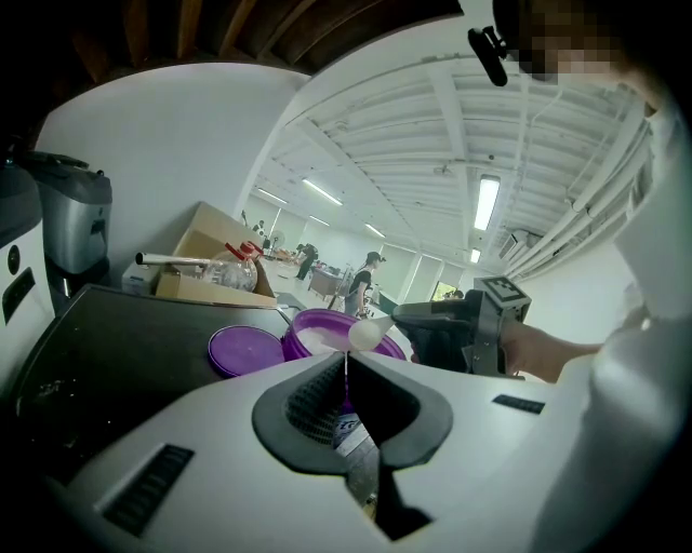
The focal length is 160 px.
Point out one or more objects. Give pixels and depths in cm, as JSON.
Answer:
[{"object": "scoop", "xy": [367, 332], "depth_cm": 22.6}, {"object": "lid", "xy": [247, 350], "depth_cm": 28.9}]

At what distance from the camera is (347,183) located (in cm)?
310.3

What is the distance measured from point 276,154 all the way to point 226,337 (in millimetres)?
3676

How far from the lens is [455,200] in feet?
7.211

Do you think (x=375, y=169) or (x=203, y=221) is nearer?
(x=203, y=221)

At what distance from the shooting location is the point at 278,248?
4.788 metres

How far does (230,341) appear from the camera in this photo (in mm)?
289

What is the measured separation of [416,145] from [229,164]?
1888 mm

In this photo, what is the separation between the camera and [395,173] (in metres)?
2.255

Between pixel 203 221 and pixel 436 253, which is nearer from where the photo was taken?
pixel 203 221

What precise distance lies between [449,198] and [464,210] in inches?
15.96

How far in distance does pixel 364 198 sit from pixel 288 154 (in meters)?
1.877

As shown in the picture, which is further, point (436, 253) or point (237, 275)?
point (436, 253)

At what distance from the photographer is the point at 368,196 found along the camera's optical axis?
3.377 metres

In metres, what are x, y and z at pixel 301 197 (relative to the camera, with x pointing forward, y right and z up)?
(4.478, -1.270, 2.248)

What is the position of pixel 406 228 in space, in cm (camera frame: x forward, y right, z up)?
(416.9, 165.8, 121.3)

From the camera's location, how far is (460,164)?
4.027 ft

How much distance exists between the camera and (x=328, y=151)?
6.585 feet
